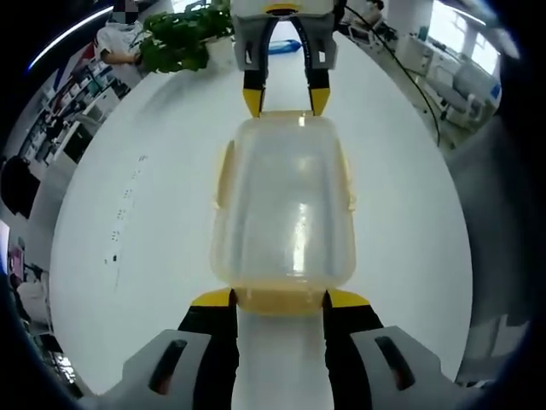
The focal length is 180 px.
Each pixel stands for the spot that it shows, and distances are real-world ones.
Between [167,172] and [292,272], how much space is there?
252 millimetres

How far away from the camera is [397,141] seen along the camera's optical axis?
249mm

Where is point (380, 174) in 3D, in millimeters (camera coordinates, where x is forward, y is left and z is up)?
(224, -144, 42)

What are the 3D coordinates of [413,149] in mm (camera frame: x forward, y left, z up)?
(239, -235, 95)

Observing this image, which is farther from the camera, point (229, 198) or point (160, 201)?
point (160, 201)

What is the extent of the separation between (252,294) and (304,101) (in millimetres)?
333

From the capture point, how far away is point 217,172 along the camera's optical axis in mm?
248

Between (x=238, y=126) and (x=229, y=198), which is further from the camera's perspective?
(x=238, y=126)

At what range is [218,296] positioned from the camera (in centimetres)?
9.1

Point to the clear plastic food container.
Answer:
(284, 205)

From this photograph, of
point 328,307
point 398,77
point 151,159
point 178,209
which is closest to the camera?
point 328,307

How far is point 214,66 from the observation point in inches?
15.26

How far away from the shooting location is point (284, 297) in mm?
107

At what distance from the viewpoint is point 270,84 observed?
34.9cm

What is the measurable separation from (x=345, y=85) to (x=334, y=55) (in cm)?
25.8

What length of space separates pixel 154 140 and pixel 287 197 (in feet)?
1.07

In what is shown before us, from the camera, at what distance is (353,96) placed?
0.31 metres

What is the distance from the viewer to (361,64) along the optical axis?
397mm
